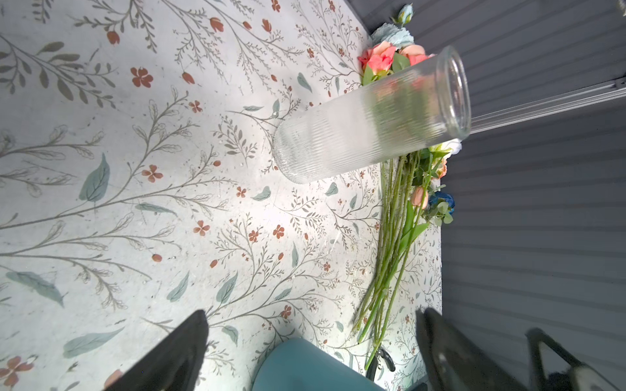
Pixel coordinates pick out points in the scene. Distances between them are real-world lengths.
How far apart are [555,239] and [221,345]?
0.828 m

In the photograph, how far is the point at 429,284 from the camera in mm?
623

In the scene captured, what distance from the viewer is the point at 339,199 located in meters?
0.371

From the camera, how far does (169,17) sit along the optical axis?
0.211m

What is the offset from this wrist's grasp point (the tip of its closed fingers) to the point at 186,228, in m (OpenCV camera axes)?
(-0.119, -0.022, 0.114)

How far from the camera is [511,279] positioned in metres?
0.628

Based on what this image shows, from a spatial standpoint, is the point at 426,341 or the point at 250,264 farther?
the point at 250,264

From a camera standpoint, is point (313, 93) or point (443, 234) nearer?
point (313, 93)

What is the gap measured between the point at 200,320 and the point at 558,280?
0.844 m

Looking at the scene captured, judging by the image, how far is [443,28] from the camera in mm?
503

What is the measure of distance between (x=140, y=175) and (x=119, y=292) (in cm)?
8.9

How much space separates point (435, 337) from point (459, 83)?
18.5 centimetres

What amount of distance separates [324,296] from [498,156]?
2.500 ft

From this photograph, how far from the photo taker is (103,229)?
169 mm

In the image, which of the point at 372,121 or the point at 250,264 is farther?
the point at 250,264

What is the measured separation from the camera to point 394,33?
455 millimetres

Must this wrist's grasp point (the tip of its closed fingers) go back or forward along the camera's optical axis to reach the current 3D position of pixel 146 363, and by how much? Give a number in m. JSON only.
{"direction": "back", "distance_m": 0.029}

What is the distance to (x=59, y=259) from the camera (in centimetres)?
15.2

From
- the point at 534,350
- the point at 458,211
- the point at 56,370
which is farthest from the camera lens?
the point at 458,211

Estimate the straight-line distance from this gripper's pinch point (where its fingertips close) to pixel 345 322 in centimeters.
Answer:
30.5

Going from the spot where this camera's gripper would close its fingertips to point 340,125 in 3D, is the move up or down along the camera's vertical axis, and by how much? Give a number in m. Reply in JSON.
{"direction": "up", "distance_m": 0.116}

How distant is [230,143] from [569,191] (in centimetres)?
85.9

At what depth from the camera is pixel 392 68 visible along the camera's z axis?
1.545 ft

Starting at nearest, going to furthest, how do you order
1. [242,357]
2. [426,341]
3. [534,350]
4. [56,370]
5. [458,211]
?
[426,341]
[56,370]
[242,357]
[534,350]
[458,211]

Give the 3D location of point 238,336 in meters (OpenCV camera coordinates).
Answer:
(-0.081, 0.141, 0.235)

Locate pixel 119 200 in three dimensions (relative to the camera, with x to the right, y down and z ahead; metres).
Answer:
(-0.156, 0.003, 0.176)

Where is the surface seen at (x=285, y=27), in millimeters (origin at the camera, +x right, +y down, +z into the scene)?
(-41, -226, 314)
